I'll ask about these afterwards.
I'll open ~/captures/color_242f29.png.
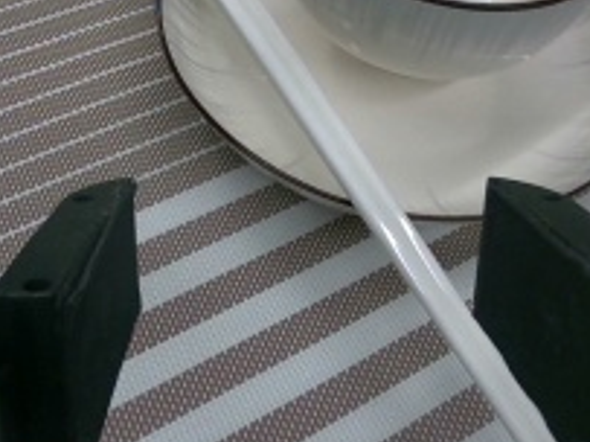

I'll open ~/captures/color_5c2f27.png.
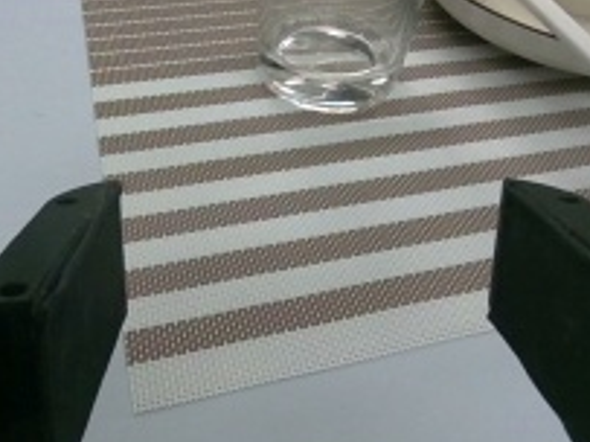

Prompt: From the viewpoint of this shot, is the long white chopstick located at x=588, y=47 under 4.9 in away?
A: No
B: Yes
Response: A

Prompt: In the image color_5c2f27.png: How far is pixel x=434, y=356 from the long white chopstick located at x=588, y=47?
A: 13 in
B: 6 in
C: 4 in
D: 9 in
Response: B

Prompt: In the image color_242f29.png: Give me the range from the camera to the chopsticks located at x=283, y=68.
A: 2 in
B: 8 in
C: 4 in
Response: B

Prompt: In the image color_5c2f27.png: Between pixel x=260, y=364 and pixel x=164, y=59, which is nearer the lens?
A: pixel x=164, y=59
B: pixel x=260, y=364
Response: B

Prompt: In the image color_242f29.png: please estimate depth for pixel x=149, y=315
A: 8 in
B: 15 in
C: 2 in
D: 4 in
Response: A

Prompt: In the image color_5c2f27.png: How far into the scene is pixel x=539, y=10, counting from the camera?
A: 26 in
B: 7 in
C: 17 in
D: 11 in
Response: D

